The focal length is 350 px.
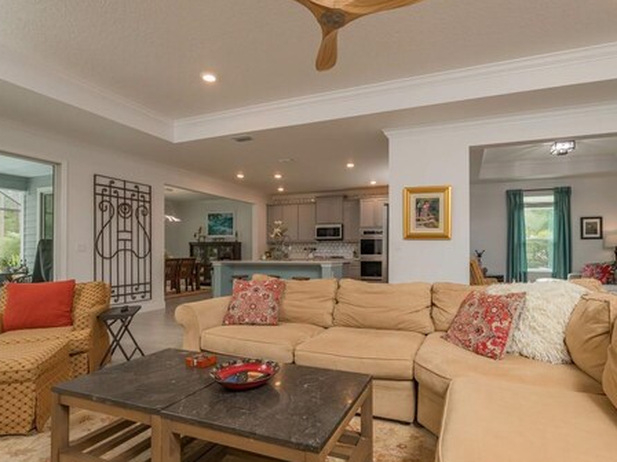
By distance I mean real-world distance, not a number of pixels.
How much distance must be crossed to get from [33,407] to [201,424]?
4.85 ft

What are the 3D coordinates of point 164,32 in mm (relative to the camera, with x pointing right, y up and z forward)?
(-1120, 1566, 2901)

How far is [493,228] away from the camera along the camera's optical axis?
7.12m

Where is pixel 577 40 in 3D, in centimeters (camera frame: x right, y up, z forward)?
(223, 157, 277)

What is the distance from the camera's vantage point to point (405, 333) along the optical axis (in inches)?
97.5

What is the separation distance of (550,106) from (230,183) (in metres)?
6.04

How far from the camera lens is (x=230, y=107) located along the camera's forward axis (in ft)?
14.3

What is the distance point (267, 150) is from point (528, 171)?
5035 mm

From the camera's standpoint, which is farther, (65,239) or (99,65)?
(65,239)

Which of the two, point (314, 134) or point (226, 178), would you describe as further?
point (226, 178)

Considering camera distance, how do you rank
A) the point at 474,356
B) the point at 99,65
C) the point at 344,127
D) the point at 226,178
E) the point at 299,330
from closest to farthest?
1. the point at 474,356
2. the point at 299,330
3. the point at 99,65
4. the point at 344,127
5. the point at 226,178

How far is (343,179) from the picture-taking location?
725 centimetres

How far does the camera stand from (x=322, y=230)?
843 cm

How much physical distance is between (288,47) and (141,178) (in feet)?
12.6

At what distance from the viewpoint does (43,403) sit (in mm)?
2159

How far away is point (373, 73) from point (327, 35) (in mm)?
1546

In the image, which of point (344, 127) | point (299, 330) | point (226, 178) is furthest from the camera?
point (226, 178)

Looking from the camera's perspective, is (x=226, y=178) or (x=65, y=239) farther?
(x=226, y=178)

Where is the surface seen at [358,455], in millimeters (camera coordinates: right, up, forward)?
(234, -1027, 1514)

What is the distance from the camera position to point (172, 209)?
10905mm

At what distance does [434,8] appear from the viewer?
2.48 m

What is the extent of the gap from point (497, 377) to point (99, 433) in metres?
2.02

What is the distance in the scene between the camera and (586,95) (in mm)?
3142
